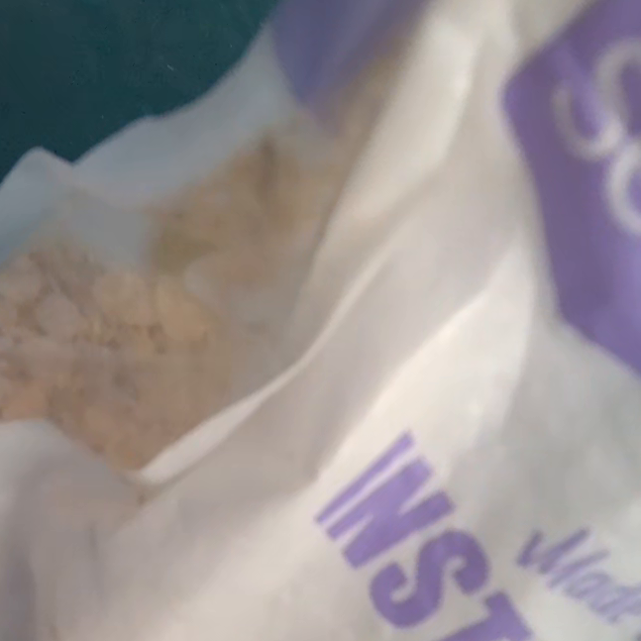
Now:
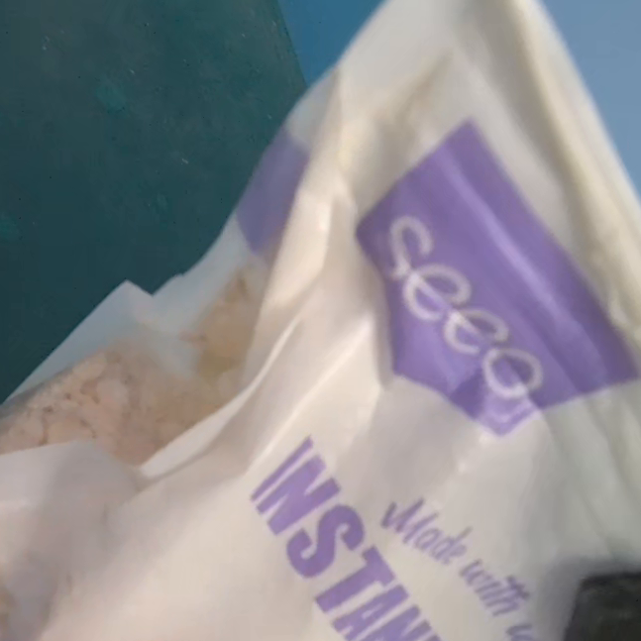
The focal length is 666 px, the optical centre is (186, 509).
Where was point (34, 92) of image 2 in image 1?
out of view
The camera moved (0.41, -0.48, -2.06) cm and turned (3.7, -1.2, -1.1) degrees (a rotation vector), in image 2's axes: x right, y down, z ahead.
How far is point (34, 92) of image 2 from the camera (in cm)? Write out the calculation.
Same point in image 1: out of view, so can't triangulate
Depth ≈ 29.2 cm
